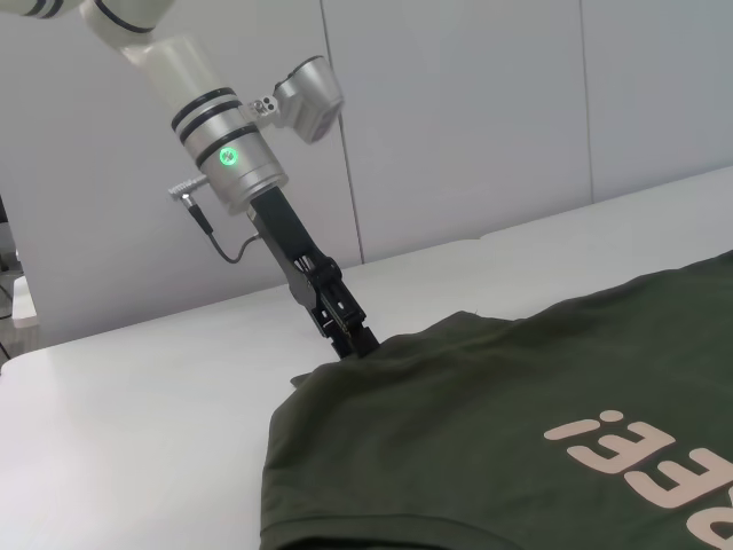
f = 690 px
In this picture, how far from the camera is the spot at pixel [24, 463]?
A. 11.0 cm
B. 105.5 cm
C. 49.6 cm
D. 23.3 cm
C. 49.6 cm
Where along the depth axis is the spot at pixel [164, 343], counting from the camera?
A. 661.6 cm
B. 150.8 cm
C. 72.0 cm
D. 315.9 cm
C. 72.0 cm
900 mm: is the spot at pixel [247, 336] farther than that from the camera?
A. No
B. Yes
A. No
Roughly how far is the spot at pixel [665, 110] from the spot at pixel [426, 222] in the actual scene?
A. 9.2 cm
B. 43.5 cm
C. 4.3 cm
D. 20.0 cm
B. 43.5 cm
